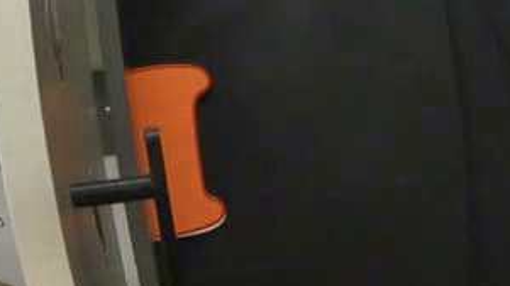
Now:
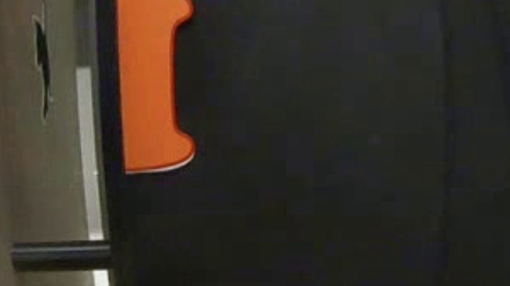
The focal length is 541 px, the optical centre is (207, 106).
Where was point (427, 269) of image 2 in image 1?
out of view
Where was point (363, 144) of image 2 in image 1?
[387, 191]
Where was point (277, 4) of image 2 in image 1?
[291, 66]
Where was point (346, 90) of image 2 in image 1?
[366, 141]
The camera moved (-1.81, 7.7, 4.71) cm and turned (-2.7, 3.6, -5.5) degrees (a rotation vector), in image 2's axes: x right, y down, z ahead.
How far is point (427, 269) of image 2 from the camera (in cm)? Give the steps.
Same point in image 1: out of view, so can't triangulate
Depth by eye ≈ 86.7 cm
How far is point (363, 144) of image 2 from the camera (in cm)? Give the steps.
Same point in image 1: (387, 191)
Lens distortion: too large to triangulate
Depth by eye ≈ 84.0 cm
